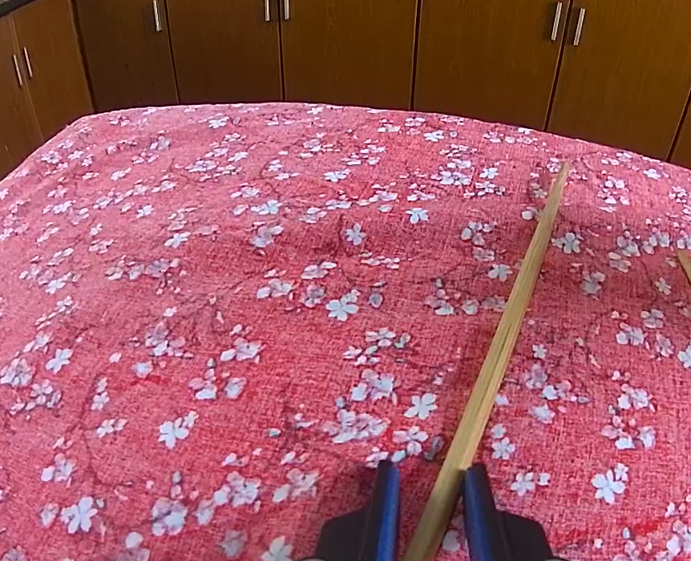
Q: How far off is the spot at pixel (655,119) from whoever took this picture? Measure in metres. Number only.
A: 1.113
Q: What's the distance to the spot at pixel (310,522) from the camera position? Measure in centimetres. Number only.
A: 11.4
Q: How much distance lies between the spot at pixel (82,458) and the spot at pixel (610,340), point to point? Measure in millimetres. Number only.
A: 180
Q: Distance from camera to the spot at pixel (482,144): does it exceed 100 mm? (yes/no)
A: yes
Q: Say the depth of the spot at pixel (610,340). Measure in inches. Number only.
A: 6.1
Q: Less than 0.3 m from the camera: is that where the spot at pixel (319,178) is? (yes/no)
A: yes
